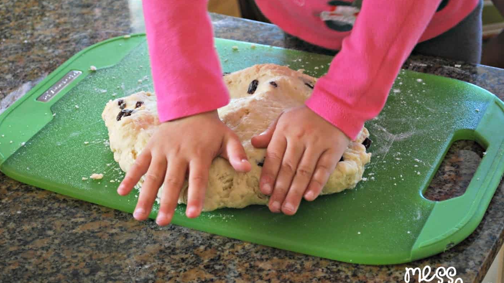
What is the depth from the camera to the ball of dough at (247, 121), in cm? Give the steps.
Edges: (120, 169), (365, 127)
True span parallel to the image plane ~ 35.0 cm
Span in the image = sqrt((365 - 120)**2 + (169 - 127)**2) = 249 px
Focal length ~ 630 px
Distance = focal length * true span / span in the image = 630 * 35.0 / 249 = 88.6 cm
